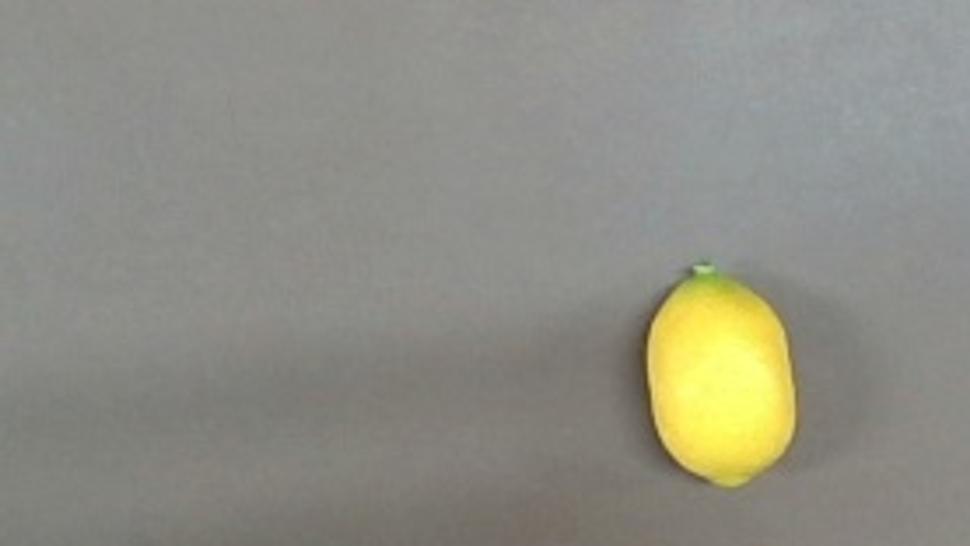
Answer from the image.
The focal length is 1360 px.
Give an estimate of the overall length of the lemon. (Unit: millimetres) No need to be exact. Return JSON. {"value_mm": 87}
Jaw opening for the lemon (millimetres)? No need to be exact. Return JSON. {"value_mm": 58}
